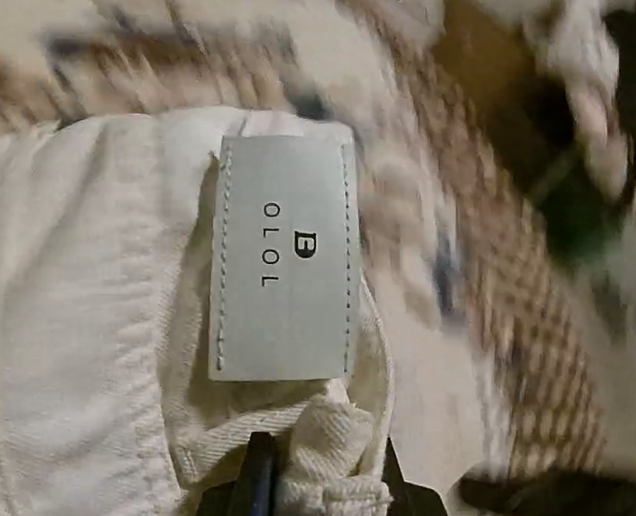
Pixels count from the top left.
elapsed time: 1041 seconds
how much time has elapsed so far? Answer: 1041 seconds have elapsed so far.
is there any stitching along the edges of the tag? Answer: yes, there's a line of stitching along two of its edges.
distance from camera to the surface at [625, 177]? Answer: About 144.0 cm
From this vantage point, how far off is the grey label near [283, 261]? Answer: About 14.5 cm
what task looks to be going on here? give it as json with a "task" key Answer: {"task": "handling a piece of clothing with a gripper"}
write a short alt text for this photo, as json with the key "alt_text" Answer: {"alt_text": "a cream garment with a stitched grey label, held by a dark gripper above a patterned fabric"}
Work out which of the surface at [280, 42] and the surface at [433, 256] is closer to the camera. Answer: The surface at [433, 256]
